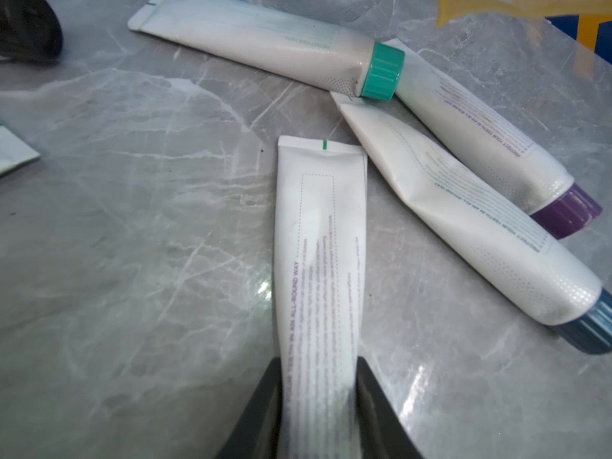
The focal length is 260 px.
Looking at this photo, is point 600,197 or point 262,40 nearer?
point 262,40

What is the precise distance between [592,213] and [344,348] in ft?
0.516

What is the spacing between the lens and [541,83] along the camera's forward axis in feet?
0.740

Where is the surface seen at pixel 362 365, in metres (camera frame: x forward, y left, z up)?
(0.086, -0.019, -0.043)

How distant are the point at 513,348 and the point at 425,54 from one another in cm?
20.8

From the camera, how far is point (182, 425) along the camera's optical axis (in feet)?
0.297

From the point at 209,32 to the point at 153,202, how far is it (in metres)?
0.104

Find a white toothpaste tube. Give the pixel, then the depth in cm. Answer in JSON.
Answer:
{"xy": [320, 254], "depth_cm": 10.8}

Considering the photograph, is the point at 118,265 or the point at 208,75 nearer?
the point at 118,265

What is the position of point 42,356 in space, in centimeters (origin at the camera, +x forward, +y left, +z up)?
(9.1, 8.8, -4.0)

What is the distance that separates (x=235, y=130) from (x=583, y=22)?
1.402ft

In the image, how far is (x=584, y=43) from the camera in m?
0.283

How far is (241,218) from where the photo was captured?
0.403 ft

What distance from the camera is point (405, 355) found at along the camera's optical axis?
11.2 cm

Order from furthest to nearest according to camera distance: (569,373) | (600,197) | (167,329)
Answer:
(600,197) > (569,373) > (167,329)

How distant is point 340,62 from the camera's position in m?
0.149

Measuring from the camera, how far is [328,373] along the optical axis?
0.088 m

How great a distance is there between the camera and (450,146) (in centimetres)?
16.3
